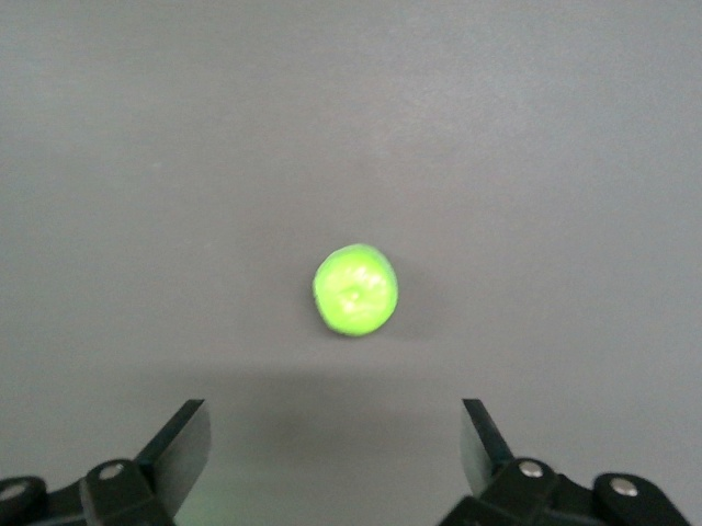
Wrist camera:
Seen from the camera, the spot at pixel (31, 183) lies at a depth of 15 in.
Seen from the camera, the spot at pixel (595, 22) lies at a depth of 15 in.
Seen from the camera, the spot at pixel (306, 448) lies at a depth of 16 in.
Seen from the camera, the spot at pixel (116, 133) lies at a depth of 15 in.
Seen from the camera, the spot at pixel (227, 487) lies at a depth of 16 in.
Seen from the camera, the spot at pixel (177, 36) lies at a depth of 15 in.
